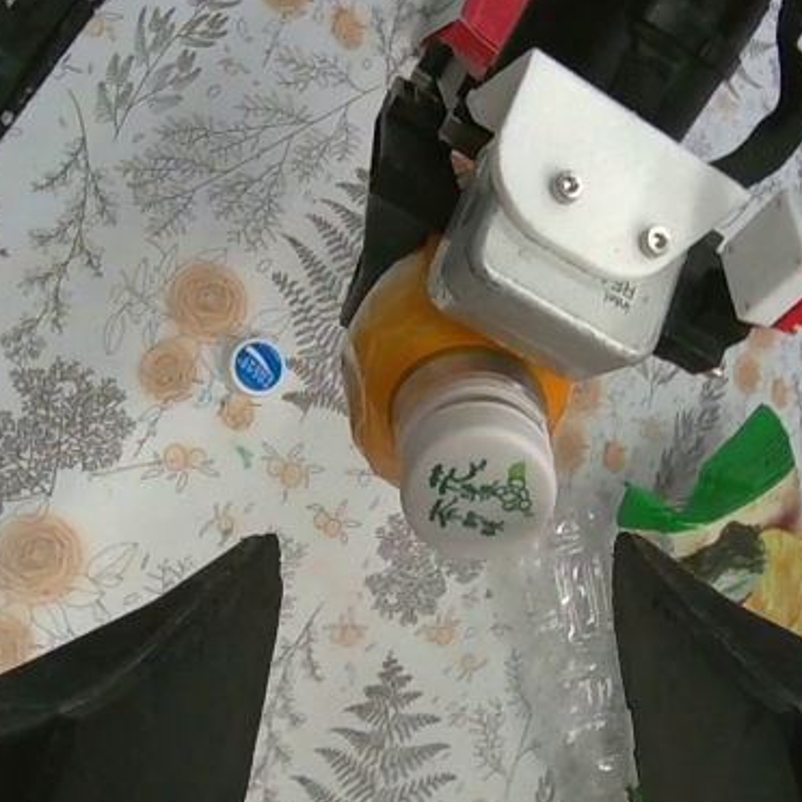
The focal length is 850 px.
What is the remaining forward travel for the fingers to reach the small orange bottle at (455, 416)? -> 26 mm.
